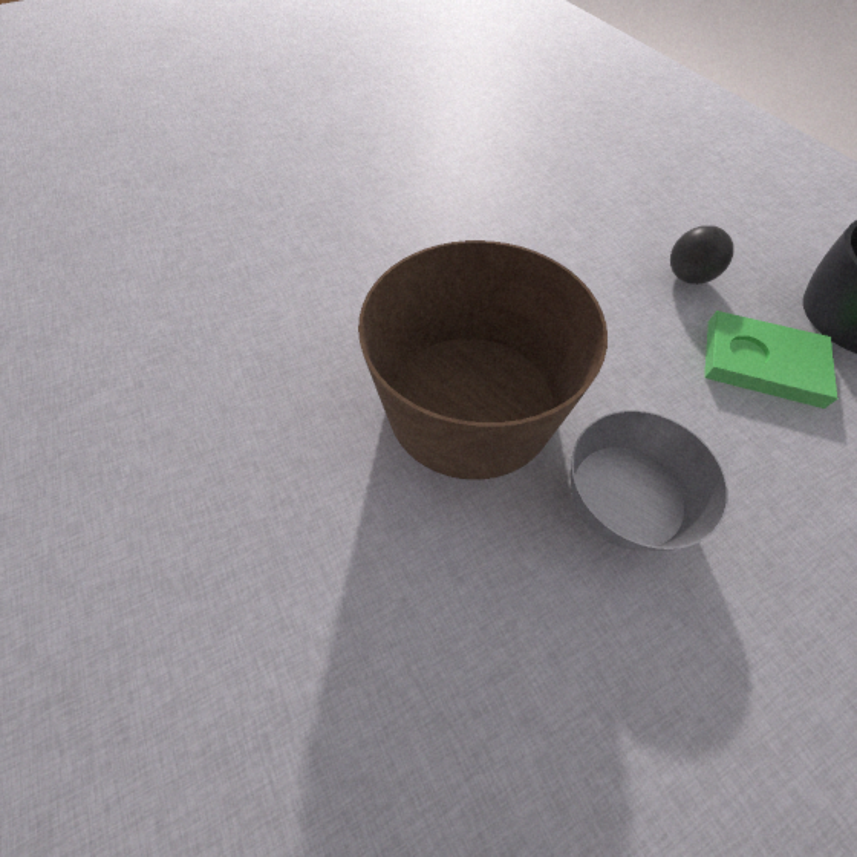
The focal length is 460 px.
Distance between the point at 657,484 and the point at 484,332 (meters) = 0.153
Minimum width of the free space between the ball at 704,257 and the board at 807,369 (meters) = 0.029
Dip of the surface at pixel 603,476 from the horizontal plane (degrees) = 0
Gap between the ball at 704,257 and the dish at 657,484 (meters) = 0.152
